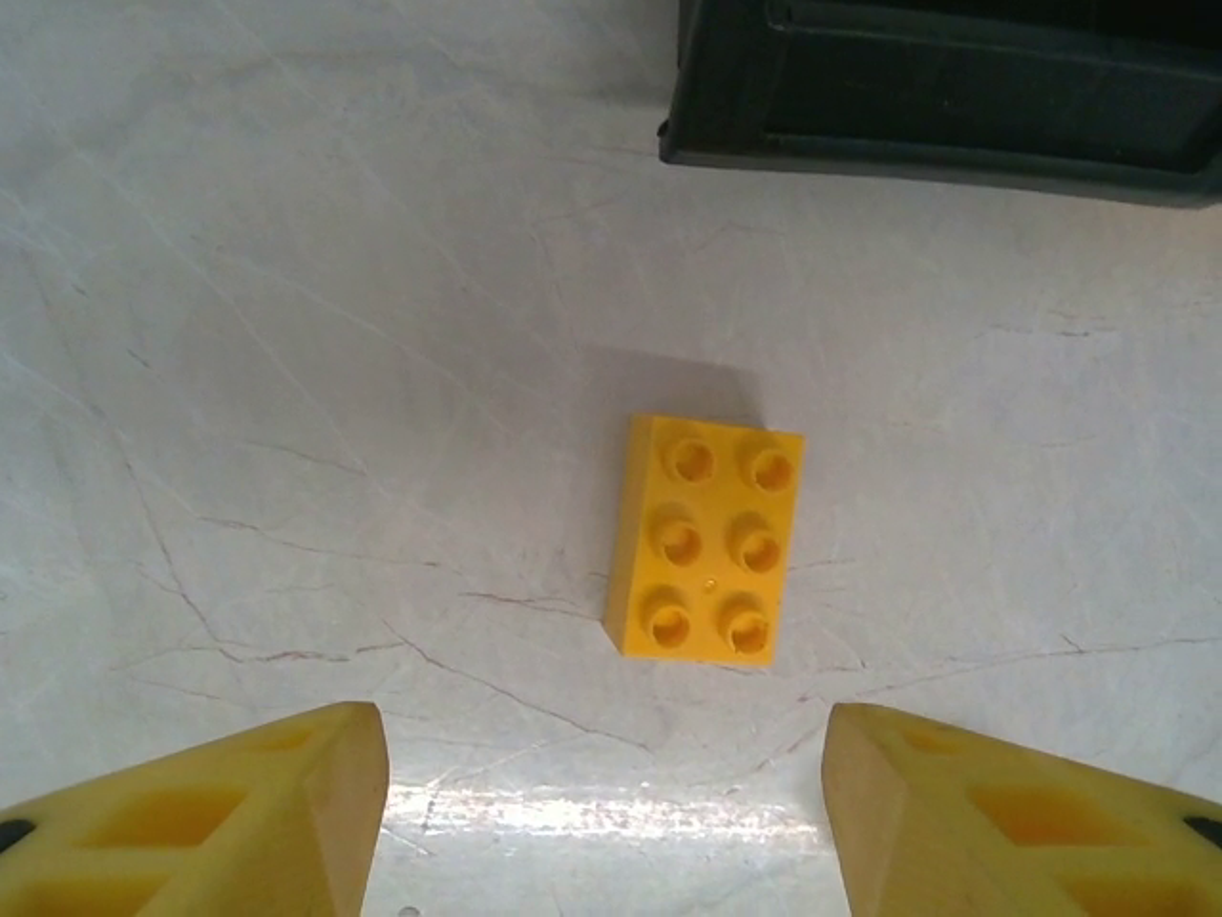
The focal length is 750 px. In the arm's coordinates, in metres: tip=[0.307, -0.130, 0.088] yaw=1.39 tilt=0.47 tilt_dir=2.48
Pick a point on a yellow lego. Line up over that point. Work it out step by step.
Yellow lego: pixel (711, 488)
Spot straight below the gripper: (528, 613)
Error right in the image ≈ 0.034 m
Error up in the image ≈ 0.027 m
Image right, in the arm's axes = (cos(yaw), sin(yaw)) = (cos(1.39), sin(1.39)) = (0.180, 0.984)
Image up, in the arm's axes = (-sin(yaw), cos(yaw)) = (-0.984, 0.180)
Move = error right * image right + error up * image up = 0.034 * (0.180, 0.984) + 0.027 * (-0.984, 0.180) = (-0.020, 0.038) m
Goal = tip + move = (0.307, -0.130) + (-0.020, 0.038) = (0.287, -0.092) m
Length of the move = sqrt((-0.020)^2 + 0.038^2) = 0.043 m
Lined up before moving (within 0.02 m)? 0.043 >= 0.02, so no
